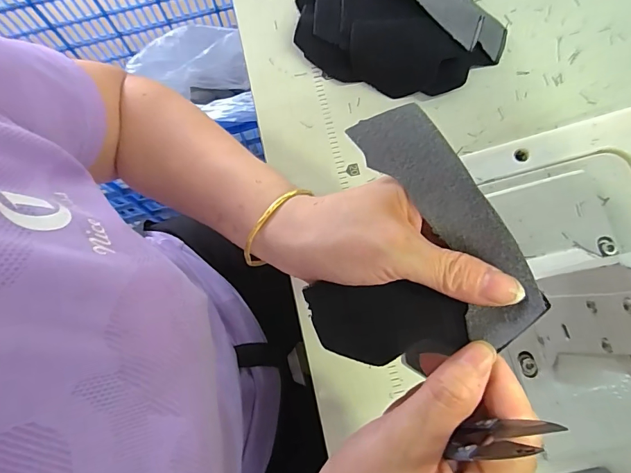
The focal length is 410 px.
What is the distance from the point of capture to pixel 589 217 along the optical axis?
31.9 cm

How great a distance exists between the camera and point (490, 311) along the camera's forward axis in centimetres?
19.0

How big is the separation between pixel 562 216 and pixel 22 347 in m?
0.354

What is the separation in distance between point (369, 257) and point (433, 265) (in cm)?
2.9

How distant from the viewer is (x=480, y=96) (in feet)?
1.232

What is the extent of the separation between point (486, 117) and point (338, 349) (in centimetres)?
27.5

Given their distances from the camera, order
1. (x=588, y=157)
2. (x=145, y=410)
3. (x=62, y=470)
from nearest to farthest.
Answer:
1. (x=62, y=470)
2. (x=145, y=410)
3. (x=588, y=157)

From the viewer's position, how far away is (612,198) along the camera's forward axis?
1.078ft

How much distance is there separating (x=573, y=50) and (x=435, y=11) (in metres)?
0.142

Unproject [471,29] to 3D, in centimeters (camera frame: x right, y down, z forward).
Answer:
(13.6, -18.1, 35.6)

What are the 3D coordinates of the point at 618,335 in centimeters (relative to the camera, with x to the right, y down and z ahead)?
(15.0, 4.9, 20.2)

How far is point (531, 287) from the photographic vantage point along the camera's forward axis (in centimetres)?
17.9

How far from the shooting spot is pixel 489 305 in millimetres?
187

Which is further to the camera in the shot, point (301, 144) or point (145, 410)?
point (301, 144)

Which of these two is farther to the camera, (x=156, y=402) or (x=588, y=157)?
(x=588, y=157)

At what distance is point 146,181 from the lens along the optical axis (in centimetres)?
30.0

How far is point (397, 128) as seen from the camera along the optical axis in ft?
0.659

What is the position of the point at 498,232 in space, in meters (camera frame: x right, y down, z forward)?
(0.083, -0.002, 0.185)

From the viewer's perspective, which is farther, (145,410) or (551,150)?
(551,150)

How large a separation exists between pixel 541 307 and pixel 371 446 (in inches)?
3.75

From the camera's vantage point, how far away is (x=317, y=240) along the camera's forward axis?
204mm

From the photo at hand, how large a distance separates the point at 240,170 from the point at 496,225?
148 millimetres

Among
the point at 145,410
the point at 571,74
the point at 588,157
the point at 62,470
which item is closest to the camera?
the point at 62,470
